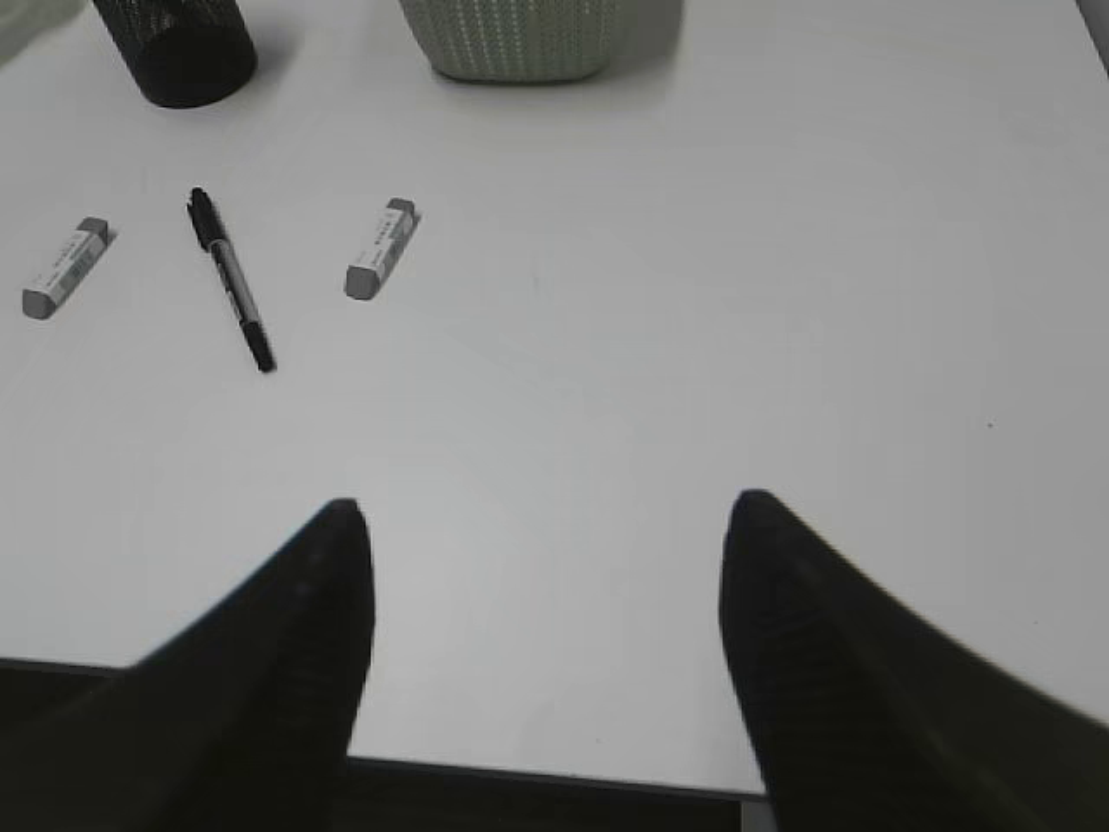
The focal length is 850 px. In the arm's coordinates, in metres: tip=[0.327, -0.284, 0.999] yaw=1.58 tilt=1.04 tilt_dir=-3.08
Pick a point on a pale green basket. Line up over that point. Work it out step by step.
Pale green basket: at (510, 42)
Going straight down, the gripper lands at: (606, 818)
Gap right in the picture ≈ -0.030 m
Gap up in the picture ≈ 0.397 m
Picture right, in the arm's axes = (cos(yaw), sin(yaw)) = (cos(1.58), sin(1.58)) = (-0.009, 1.000)
Picture up, in the arm's axes = (-sin(yaw), cos(yaw)) = (-1.000, -0.009)
Move = gap right × picture right + gap up × picture up = -0.030 × (-0.009, 1.000) + 0.397 × (-1.000, -0.009) = (-0.397, -0.034) m
New position = tip + move = (0.327, -0.284) + (-0.397, -0.034) = (-0.070, -0.318) m
Length of the move = √((-0.397)² + (-0.034)²) = 0.398 m
Lined up before the move (within 0.02 m)? 0.398 ≥ 0.02, so no
